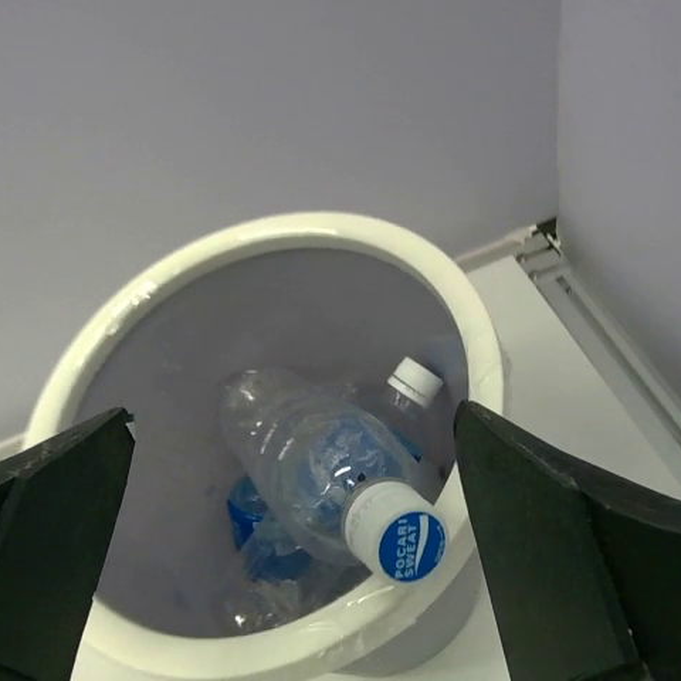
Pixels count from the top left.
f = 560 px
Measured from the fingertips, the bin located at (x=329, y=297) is 7.0 inches away.
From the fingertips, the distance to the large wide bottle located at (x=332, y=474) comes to 6.9 inches.
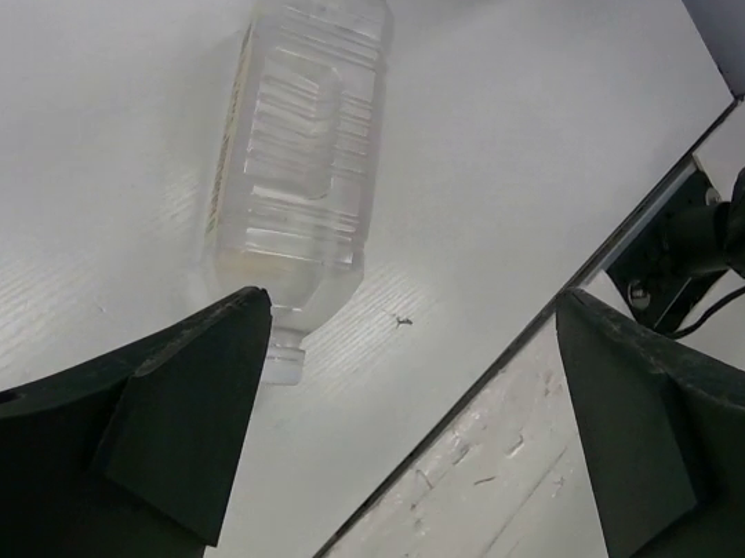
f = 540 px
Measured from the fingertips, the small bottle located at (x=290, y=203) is 5.6 inches away.
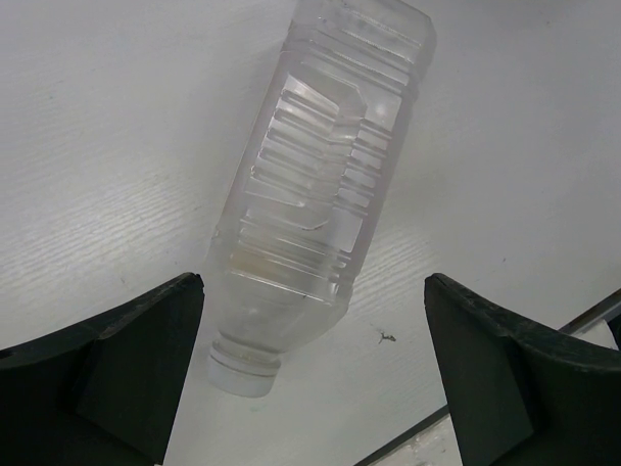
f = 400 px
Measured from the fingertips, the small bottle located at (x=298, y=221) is 2.2 inches away.
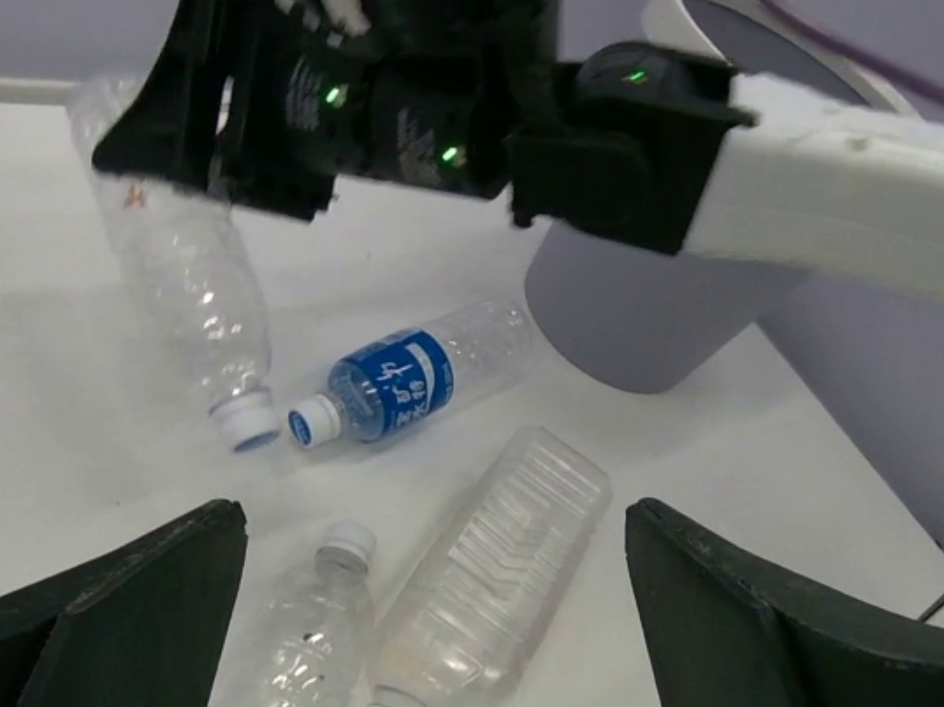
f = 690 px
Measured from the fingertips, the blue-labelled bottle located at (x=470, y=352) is 15.7 inches away.
